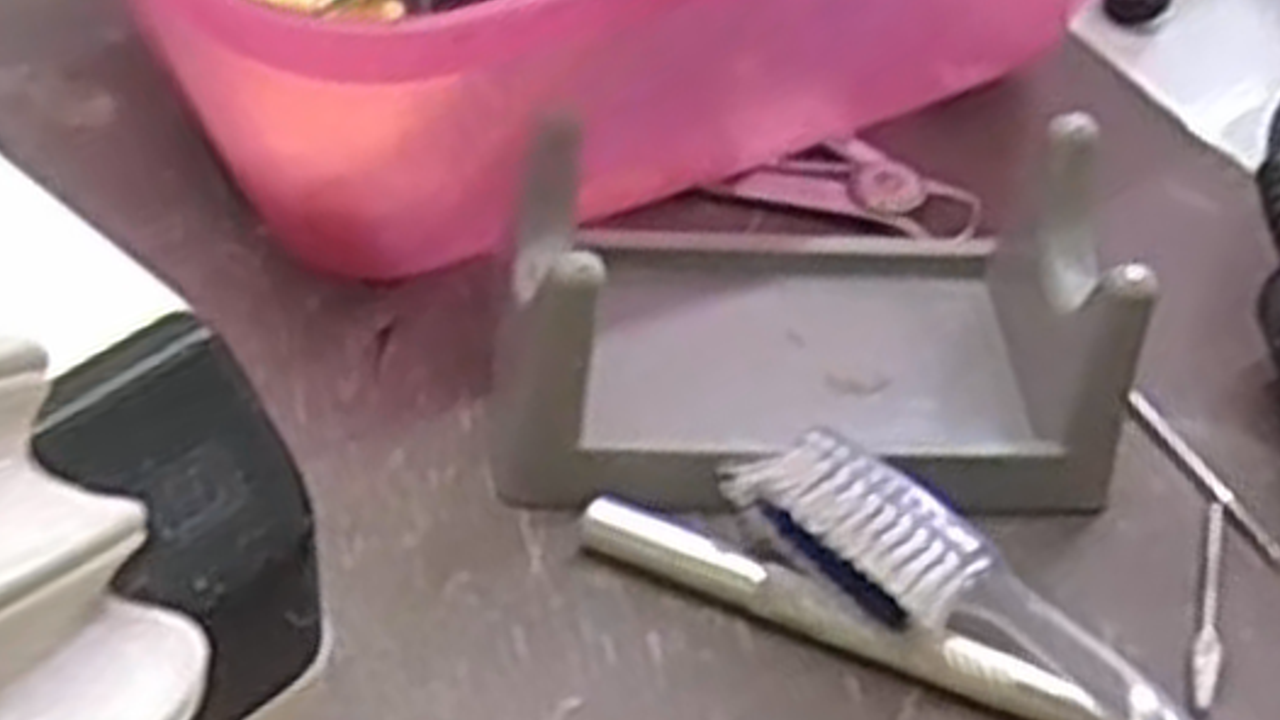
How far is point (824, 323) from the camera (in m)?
0.281
